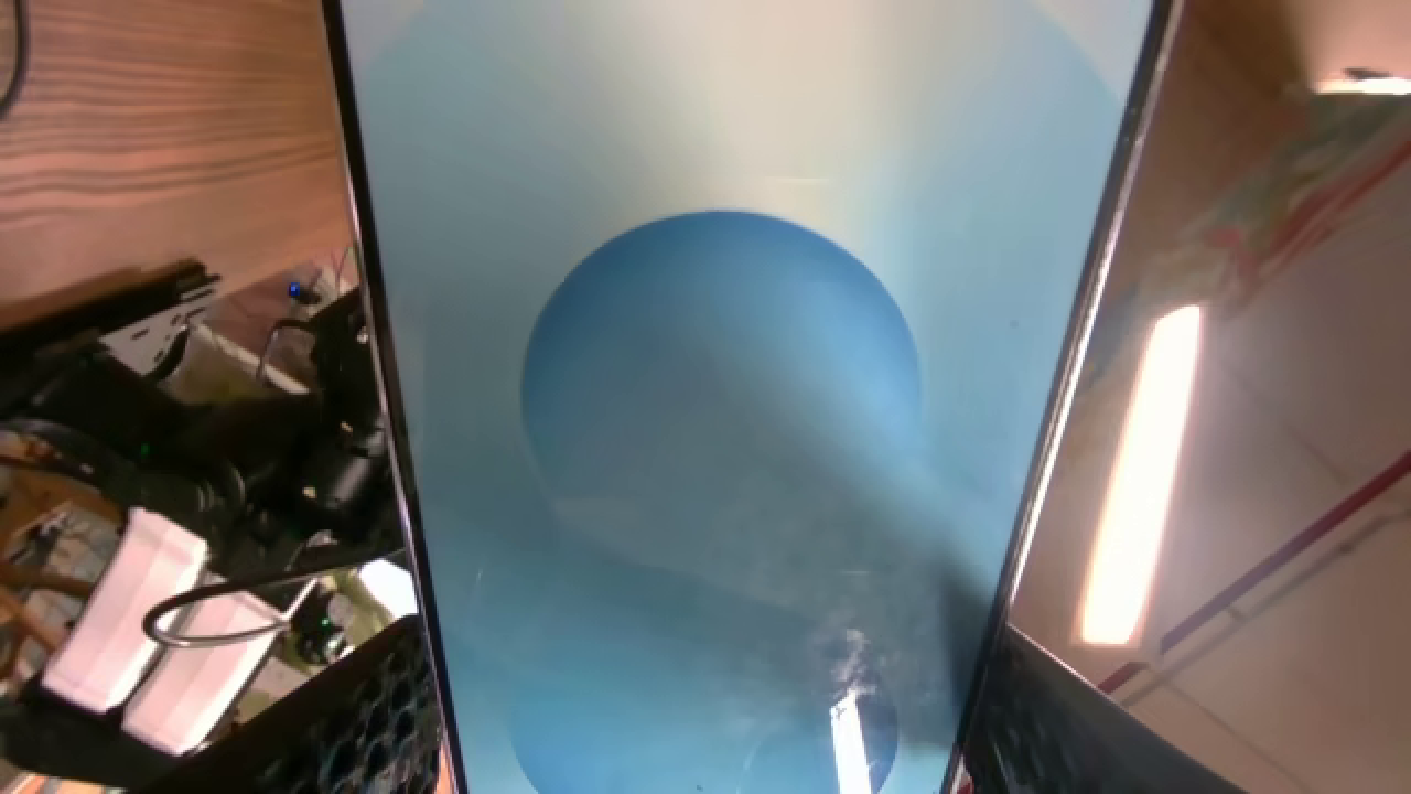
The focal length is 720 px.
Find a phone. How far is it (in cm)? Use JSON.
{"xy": [737, 217], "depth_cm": 6.6}
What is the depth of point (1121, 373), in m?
2.32
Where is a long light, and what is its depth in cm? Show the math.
Location: (1149, 451)
Edges: (1106, 644), (1178, 310)
Apparent size = √((1178 − 1106)² + (644 − 310)²) = 342 px
Actual size ≈ 105.1 cm
Distance from the camera = focal length × actual size / apparent size = 720 × 105.1 / 342 = 221.3 cm
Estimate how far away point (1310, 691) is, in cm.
200.0
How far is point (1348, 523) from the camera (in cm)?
201.3
